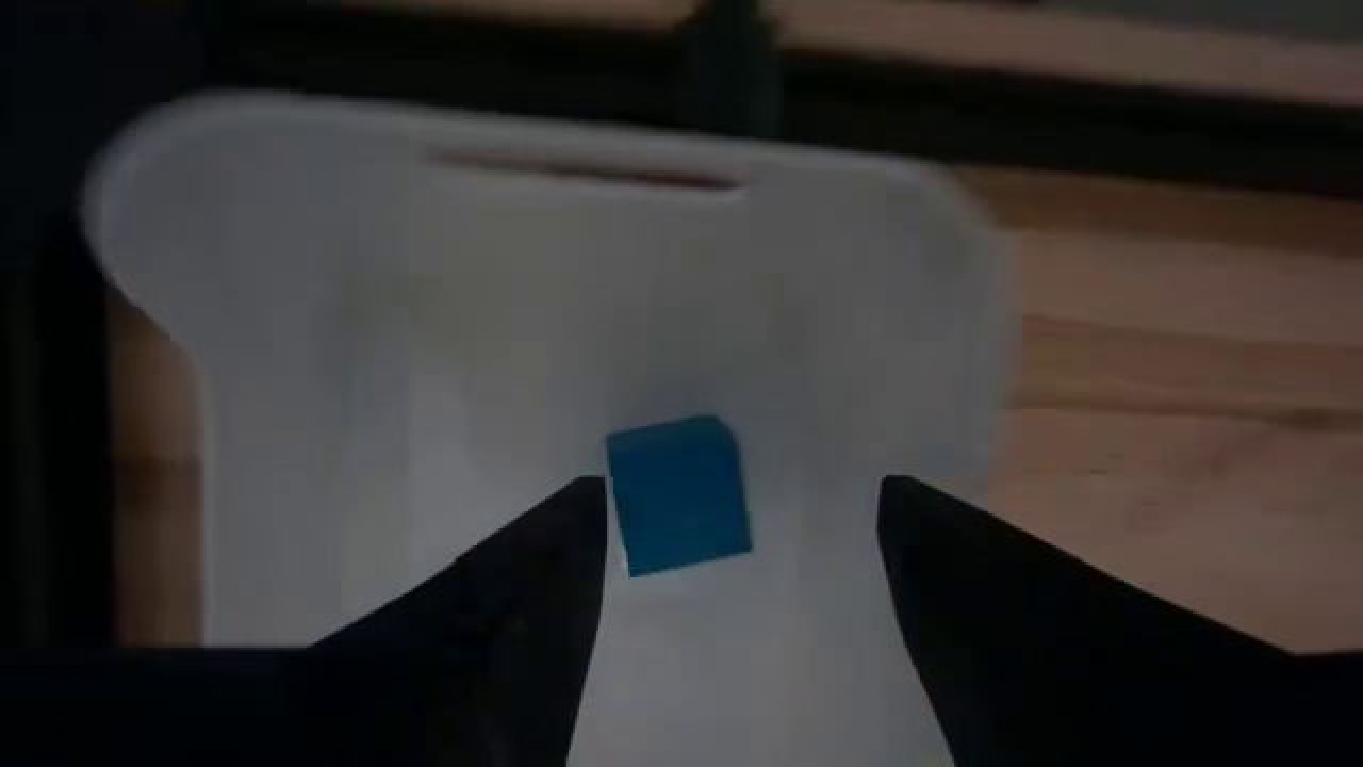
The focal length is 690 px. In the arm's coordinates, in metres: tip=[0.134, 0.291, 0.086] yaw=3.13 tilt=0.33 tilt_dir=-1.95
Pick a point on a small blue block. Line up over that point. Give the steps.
Small blue block: pixel (674, 459)
Spot straight below the gripper: (700, 457)
Gap right in the image: about -0.007 m
Gap up in the image: about -0.001 m
Image right, in the arm's axes = (cos(yaw), sin(yaw)) = (cos(3.13), sin(3.13)) = (-1.000, 0.012)
Image up, in the arm's axes = (-sin(yaw), cos(yaw)) = (-0.012, -1.000)
Move = gap right * image right + gap up * image up = -0.007 * (-1.000, 0.012) + (-0.001) * (-0.012, -1.000) = (0.007, 0.001) m
Goal = tip + move = (0.134, 0.291) + (0.007, 0.001) = (0.141, 0.292) m
Length of the move = sqrt(0.007^2 + 0.001^2) = 0.007 m
Lined up to begin with (within 0.02 m)? 0.007 < 0.02, so yes
